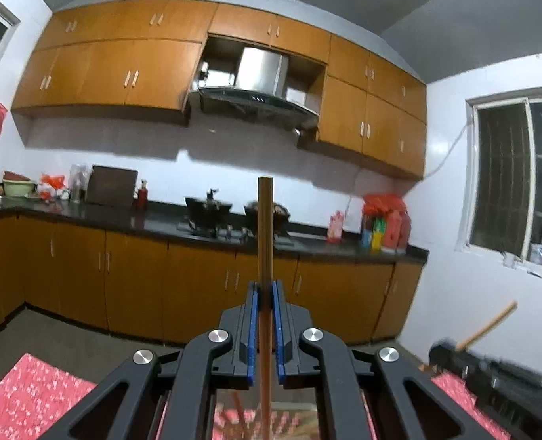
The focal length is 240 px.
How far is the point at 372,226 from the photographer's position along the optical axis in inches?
82.17

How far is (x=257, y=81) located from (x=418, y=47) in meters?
1.47

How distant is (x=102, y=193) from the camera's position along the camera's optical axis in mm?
1529

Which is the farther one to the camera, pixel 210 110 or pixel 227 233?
pixel 210 110

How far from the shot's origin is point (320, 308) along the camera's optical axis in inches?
60.28

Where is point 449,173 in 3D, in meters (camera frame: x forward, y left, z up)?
(1.614, -1.482, 0.397)

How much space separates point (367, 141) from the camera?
66.90 inches

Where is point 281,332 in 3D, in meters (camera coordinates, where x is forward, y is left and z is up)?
(0.081, -0.004, -0.040)

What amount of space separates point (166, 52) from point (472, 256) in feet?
8.42

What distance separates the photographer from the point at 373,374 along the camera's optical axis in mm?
62

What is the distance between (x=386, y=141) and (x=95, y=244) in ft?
7.08

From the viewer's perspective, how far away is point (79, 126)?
145.9cm

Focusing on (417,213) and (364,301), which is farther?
(417,213)

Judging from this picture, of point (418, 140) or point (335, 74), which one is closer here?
point (335, 74)

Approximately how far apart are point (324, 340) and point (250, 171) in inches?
73.18

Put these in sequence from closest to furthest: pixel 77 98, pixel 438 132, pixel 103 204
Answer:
pixel 77 98
pixel 103 204
pixel 438 132

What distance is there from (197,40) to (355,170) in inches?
67.15

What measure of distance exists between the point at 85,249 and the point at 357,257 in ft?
5.61

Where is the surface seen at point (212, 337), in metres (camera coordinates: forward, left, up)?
(0.074, 0.020, -0.040)

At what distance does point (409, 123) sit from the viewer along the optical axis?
5.874ft

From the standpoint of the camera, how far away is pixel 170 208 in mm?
1733

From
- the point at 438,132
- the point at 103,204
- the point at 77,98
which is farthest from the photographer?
the point at 438,132

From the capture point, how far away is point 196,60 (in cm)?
131.2
